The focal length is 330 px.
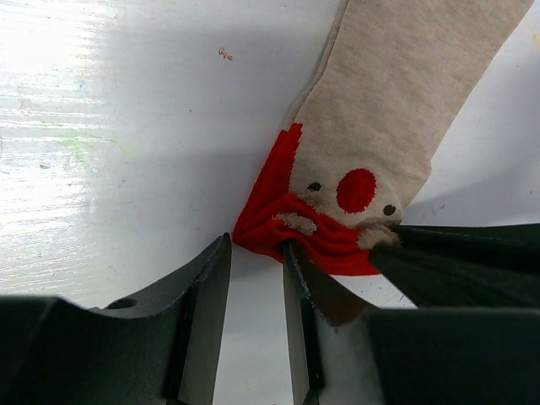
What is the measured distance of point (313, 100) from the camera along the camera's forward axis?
136mm

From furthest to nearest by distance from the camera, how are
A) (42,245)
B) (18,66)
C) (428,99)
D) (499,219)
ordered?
(499,219), (428,99), (42,245), (18,66)

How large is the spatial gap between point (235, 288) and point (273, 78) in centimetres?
9.9

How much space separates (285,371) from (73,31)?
0.650 feet

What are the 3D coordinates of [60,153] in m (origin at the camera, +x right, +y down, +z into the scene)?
(-0.075, -0.019, 0.117)

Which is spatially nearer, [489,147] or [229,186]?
[229,186]

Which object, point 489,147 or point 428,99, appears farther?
point 489,147

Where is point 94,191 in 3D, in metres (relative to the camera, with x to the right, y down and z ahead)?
(-0.067, -0.005, 0.126)

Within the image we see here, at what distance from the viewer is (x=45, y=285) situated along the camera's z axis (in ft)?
0.438

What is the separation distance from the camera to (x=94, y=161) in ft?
0.401

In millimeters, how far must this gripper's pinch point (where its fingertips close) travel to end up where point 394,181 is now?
73

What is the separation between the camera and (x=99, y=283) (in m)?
0.141

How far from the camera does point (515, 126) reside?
7.27 inches

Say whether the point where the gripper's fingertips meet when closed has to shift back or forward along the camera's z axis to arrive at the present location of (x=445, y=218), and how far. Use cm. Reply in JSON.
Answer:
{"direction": "forward", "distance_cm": 4.5}

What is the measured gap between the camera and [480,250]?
5.37 inches

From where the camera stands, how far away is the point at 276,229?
14.0 centimetres

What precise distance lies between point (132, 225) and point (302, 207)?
2.82 inches

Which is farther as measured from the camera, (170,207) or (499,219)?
(499,219)

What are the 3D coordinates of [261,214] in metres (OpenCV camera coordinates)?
(-0.003, 0.004, 0.142)

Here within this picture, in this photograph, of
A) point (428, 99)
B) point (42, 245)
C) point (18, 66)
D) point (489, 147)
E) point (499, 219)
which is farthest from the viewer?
point (499, 219)

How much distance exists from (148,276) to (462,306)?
13.1 cm

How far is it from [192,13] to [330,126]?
0.067 m

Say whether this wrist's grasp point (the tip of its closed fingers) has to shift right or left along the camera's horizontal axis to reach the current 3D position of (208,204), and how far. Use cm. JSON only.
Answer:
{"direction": "left", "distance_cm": 2.0}

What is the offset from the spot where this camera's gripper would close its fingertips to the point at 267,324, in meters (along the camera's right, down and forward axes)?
(0.005, 0.048, 0.031)

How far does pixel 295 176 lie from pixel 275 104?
31 mm

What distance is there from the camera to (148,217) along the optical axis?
0.448 ft

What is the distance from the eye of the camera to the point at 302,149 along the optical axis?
13.9 cm
